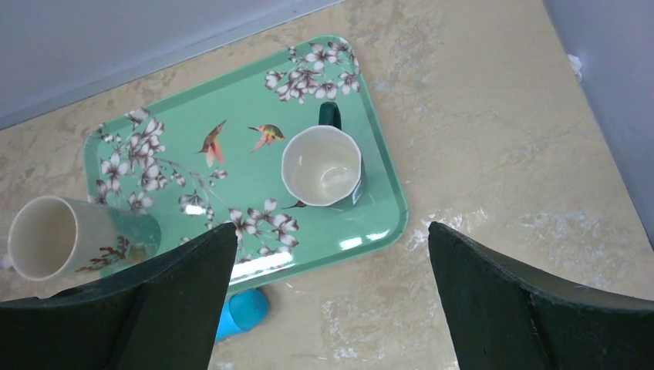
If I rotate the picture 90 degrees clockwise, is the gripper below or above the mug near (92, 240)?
below
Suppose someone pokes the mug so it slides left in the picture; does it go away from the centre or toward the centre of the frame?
away from the centre
